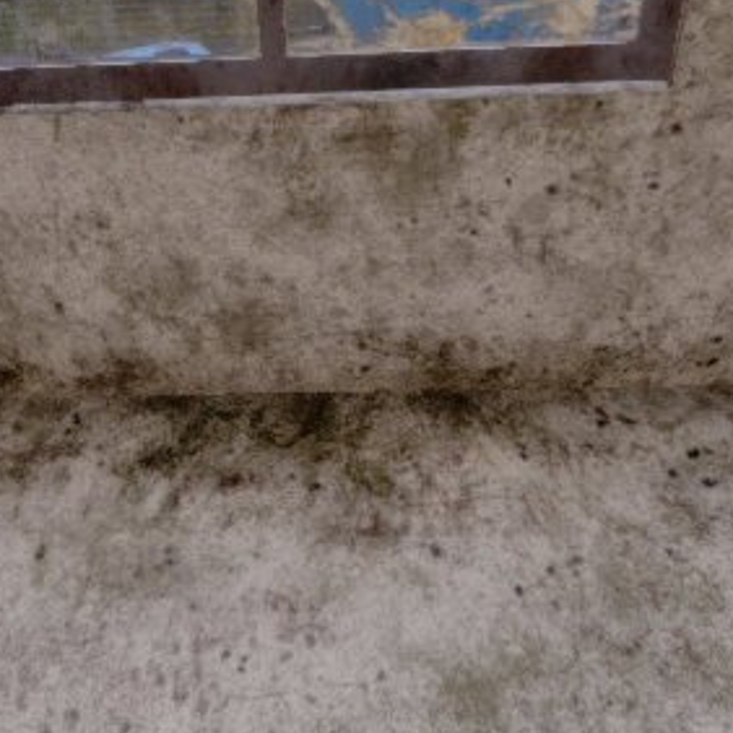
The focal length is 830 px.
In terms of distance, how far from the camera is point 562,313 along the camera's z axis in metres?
2.01

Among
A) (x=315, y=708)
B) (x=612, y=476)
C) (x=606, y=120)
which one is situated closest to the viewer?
(x=315, y=708)

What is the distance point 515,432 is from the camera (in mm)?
2062

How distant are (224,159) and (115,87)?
27 cm

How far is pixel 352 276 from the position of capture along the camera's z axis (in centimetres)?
193

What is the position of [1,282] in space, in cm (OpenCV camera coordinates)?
(-88, -21, 193)

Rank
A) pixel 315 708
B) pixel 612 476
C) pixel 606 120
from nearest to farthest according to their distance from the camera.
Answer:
pixel 315 708
pixel 606 120
pixel 612 476

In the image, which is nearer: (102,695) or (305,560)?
(102,695)

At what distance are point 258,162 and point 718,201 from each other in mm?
997

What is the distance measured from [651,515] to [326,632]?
0.74m

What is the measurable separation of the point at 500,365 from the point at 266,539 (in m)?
0.72

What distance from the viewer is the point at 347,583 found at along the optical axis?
1.76 metres

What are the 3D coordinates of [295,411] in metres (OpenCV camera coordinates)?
(-0.19, 0.10, 2.12)

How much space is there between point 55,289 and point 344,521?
34.1 inches

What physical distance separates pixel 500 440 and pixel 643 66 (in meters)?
0.90

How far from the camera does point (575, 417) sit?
6.88ft

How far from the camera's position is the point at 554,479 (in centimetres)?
196

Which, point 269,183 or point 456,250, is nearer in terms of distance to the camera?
point 269,183

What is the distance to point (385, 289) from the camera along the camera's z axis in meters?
1.96

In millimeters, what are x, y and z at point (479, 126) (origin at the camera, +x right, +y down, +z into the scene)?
(231, -503, 1684)

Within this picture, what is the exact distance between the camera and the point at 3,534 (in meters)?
1.85

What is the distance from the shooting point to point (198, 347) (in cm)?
207

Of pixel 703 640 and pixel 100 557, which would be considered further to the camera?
pixel 100 557
